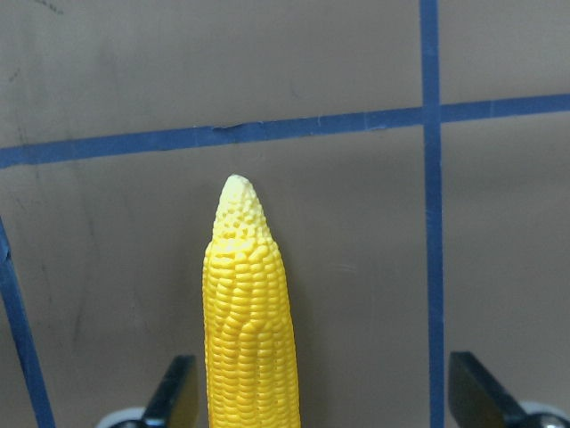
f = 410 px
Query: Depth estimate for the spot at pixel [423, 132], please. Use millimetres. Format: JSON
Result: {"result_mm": 226}
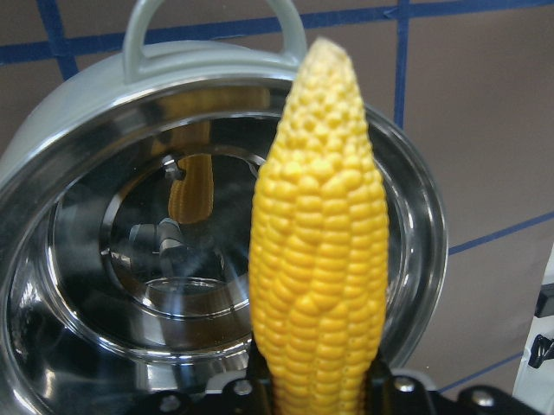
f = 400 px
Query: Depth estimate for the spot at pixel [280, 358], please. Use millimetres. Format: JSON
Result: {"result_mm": 118}
